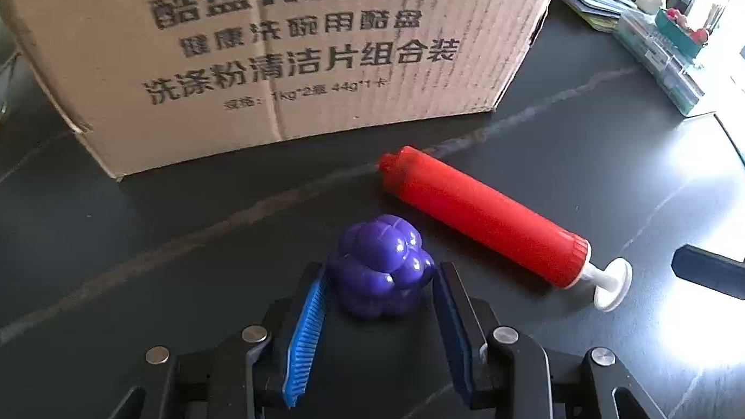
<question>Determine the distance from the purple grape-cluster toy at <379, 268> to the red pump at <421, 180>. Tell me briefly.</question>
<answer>5.0 centimeters</answer>
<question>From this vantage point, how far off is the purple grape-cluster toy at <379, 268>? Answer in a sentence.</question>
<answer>The camera is 10.4 centimeters from the purple grape-cluster toy at <379, 268>.</answer>
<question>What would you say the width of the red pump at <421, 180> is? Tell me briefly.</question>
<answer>roughly 2.3 centimeters</answer>
